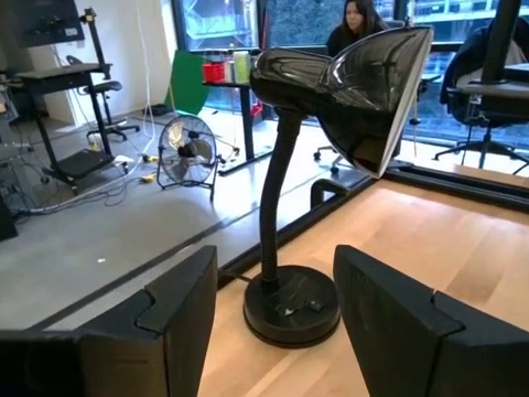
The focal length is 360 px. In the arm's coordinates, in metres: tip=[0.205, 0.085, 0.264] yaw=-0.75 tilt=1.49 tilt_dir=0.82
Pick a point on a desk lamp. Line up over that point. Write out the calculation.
Desk lamp: pixel (330, 130)
Spot straight below the gripper: below the picture
Offset right in the picture ≈ 0.073 m
Offset up in the picture ≈ 0.243 m
Picture right, in the arm's axes = (cos(yaw), sin(yaw)) = (cos(-0.75), sin(-0.75)) = (0.732, -0.682)
Picture up, in the arm's axes = (-sin(yaw), cos(yaw)) = (0.682, 0.732)
Move = offset right × picture right + offset up × picture up = 0.073 × (0.732, -0.682) + 0.243 × (0.682, 0.732) = (0.219, 0.128) m
Target = tip + move = (0.205, 0.085) + (0.219, 0.128) = (0.424, 0.213) m
Length of the move = √(0.219² + 0.128²) = 0.254 m
Lined up already (within 0.02 m)? 0.254 ≥ 0.02, so no
